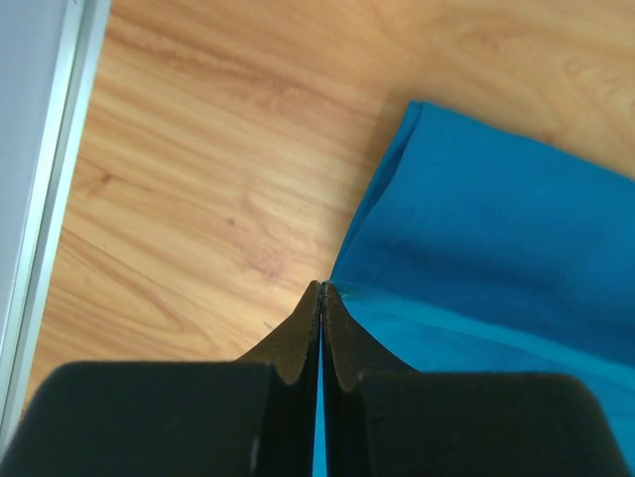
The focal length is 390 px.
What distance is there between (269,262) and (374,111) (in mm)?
88

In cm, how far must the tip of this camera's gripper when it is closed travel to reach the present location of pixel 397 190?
5.9

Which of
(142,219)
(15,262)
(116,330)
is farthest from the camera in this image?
(15,262)

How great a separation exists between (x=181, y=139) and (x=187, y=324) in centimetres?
9.9

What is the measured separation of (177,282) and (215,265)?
2.5 cm

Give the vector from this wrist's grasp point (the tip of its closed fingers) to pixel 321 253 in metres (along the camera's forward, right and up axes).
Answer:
(0.042, 0.000, 0.014)

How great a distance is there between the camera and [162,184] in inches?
7.55

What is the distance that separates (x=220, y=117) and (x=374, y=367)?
0.470 feet

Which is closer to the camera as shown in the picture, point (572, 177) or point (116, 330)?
point (572, 177)

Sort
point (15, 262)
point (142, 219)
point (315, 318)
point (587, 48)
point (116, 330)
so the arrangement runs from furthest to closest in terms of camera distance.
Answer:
point (15, 262)
point (116, 330)
point (142, 219)
point (587, 48)
point (315, 318)

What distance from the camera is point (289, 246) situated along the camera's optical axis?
0.192m

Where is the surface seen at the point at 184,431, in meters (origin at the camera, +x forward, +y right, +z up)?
(0.030, -0.011, -0.015)

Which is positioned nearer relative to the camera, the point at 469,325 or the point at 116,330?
the point at 469,325

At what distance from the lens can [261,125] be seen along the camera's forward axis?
0.582ft

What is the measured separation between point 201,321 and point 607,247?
0.199 m

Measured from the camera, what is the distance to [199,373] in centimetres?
3.3

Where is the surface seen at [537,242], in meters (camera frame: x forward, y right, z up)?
(0.170, 0.094, -0.001)

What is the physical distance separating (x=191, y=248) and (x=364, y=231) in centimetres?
8.9

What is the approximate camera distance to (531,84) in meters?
0.158

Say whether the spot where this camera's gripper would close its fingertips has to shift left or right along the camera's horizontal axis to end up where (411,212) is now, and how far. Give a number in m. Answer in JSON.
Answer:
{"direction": "right", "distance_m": 0.040}

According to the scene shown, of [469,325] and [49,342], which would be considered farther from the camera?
[49,342]

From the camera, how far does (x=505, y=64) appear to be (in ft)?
0.517

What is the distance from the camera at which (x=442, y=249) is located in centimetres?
17.6

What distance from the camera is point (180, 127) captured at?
0.599 feet

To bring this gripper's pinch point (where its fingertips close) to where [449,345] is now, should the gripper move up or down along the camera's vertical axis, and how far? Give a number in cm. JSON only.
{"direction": "down", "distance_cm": 3.2}

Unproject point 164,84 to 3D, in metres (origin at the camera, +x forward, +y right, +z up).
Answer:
(0.178, -0.074, 0.072)

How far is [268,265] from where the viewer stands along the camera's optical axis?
19.6 cm
